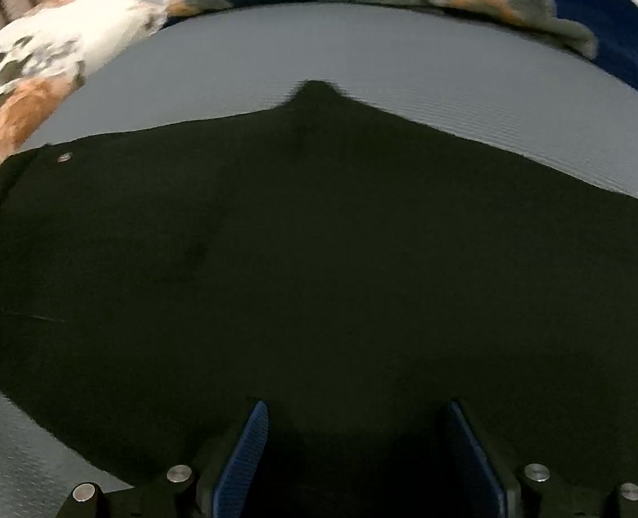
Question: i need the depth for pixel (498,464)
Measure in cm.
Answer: 6.6

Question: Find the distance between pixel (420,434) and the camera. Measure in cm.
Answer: 10.3

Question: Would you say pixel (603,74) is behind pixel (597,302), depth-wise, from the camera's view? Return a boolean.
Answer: True

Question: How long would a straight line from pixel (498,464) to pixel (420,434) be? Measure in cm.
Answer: 3.9

